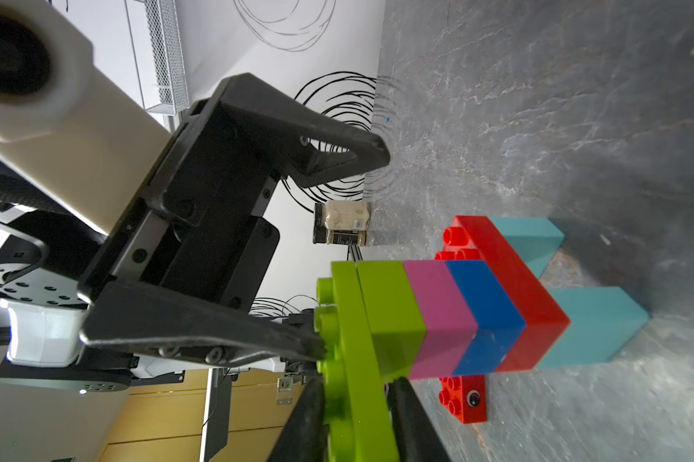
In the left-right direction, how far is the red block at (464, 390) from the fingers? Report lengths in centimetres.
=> right: 7.5 centimetres
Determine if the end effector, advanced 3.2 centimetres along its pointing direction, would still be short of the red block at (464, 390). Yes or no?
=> yes
